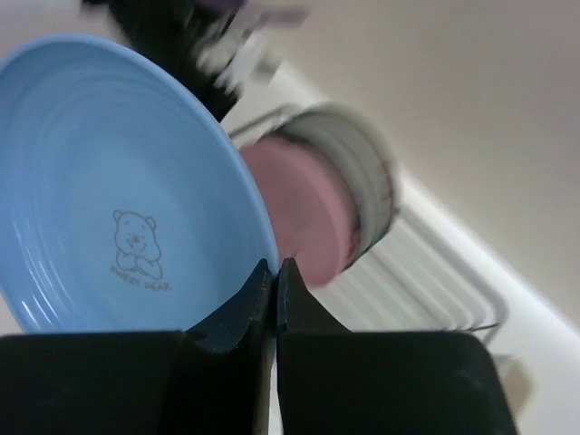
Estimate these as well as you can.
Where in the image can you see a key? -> I can't spot any key.
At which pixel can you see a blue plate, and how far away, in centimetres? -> (109, 190), 18.8cm
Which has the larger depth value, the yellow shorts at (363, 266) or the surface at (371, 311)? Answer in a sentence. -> I can't tell, because I don't see any yellow shorts.
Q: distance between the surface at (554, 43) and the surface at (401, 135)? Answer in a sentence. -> I'd say 24.5cm.
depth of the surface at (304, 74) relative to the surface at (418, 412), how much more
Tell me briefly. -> by 66.8cm
